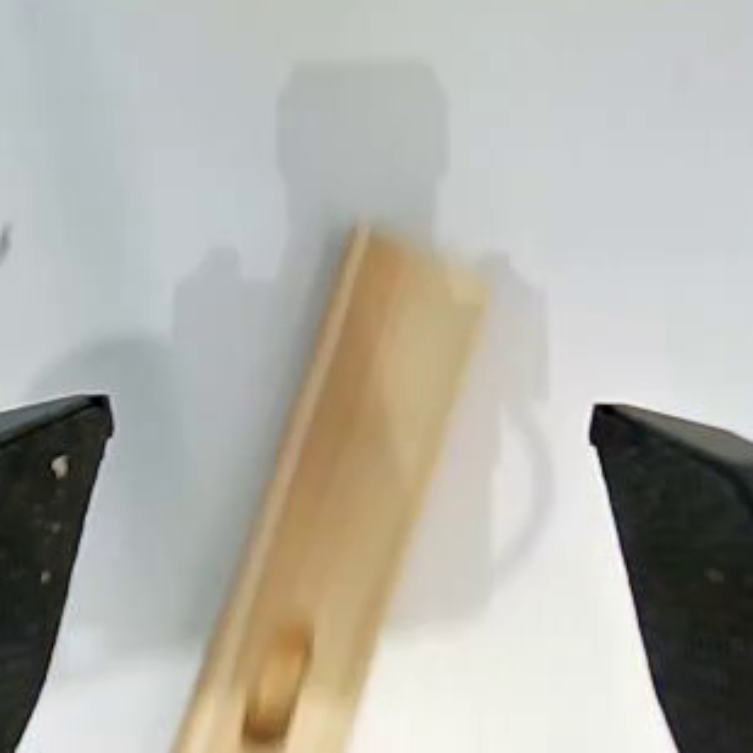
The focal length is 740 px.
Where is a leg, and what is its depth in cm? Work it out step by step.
Pixel: (322, 544)
Edge pixels: (242, 565), (386, 612)
Apparent span = √((386 - 242)² + (612 - 565)²) = 151 px
True span ≈ 3.3 cm
Depth = focal length × true span / apparent span = 740 × 3.3 / 151 = 16.2 cm
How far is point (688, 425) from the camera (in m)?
0.091
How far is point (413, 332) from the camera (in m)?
0.171
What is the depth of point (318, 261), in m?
0.185
